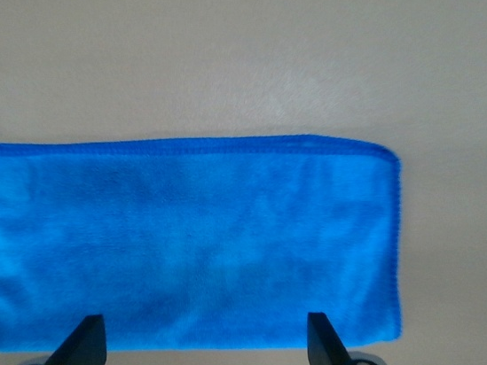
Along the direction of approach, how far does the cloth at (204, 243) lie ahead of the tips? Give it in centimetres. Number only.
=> 7.6
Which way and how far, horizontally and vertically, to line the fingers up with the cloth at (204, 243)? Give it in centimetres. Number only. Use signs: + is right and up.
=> (-0.6, 1.8)
